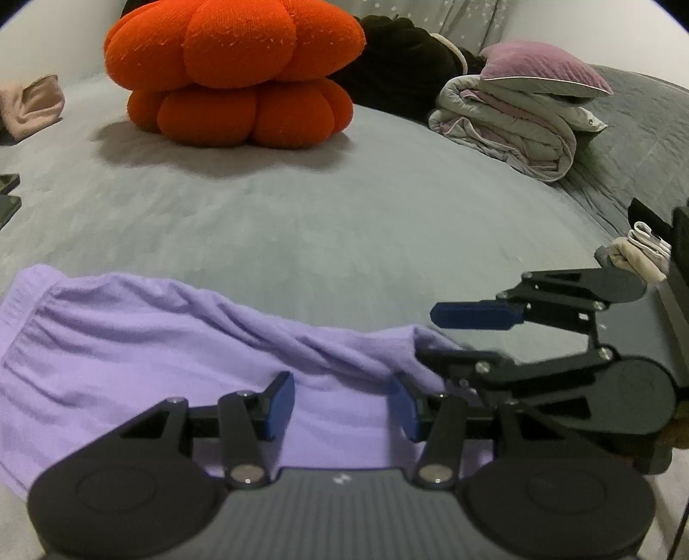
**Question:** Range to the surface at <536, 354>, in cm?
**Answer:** 23.4

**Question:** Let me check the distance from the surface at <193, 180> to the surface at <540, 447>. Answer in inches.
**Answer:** 13.3

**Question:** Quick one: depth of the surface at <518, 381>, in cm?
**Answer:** 12.4

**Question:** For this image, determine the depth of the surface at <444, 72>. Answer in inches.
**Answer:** 30.6

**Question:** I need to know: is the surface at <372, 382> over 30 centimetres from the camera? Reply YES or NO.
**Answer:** NO

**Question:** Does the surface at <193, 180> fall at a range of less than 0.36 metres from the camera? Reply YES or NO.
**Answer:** YES

